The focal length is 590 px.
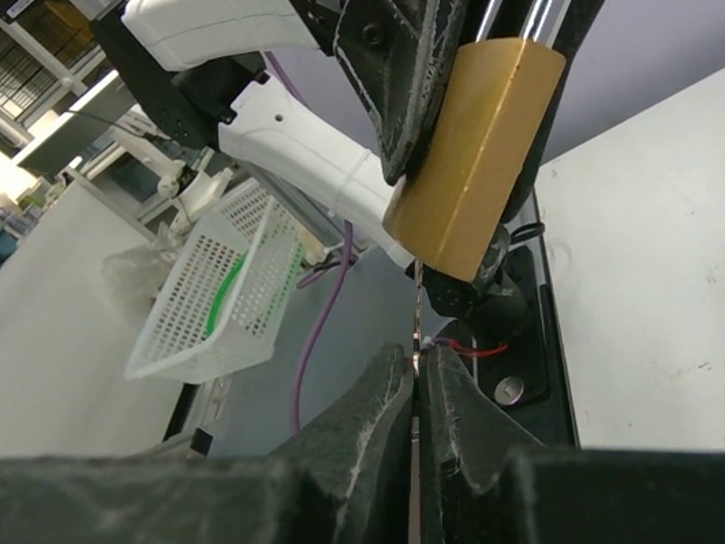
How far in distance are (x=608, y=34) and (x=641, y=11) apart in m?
0.041

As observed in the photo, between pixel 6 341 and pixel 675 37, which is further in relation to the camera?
pixel 6 341

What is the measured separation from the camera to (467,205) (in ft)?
0.358

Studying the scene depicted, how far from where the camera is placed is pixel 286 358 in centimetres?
84.4

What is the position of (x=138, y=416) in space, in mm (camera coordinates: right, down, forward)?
(-928, 605, 2579)

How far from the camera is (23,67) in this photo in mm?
2779

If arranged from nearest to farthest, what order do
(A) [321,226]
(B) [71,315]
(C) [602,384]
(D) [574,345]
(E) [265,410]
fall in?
(C) [602,384] → (D) [574,345] → (E) [265,410] → (A) [321,226] → (B) [71,315]

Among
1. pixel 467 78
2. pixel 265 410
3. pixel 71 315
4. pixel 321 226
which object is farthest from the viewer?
pixel 71 315

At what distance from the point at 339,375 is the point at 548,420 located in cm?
31.0

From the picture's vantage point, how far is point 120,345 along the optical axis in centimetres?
266.8

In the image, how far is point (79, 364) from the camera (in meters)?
2.494

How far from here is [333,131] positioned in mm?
501

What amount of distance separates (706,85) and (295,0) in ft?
1.732

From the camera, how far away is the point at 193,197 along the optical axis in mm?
1471

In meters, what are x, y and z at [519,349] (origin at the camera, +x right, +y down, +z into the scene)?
(0.150, 0.073, 0.549)

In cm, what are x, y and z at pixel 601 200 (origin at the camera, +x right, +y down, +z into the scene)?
(26.1, -7.8, 62.4)

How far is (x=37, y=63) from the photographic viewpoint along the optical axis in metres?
2.760

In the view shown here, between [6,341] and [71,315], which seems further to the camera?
[71,315]

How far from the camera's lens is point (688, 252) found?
0.500 metres

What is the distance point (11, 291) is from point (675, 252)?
2525mm

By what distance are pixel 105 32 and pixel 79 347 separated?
2.335 metres

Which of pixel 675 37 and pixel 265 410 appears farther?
pixel 265 410

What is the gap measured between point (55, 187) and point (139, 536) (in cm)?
330.9
